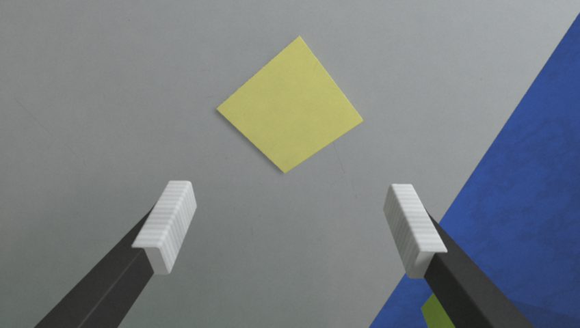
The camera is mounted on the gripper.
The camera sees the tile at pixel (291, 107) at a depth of 0.203 metres.
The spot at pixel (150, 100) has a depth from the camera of 0.202 metres.
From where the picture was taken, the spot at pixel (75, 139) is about 0.220 metres away.
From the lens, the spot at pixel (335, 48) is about 0.182 metres away.
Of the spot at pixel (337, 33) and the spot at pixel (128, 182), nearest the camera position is the spot at pixel (337, 33).
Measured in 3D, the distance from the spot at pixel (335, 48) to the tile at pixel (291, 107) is 0.048 metres.
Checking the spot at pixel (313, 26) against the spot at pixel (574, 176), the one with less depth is the spot at pixel (313, 26).
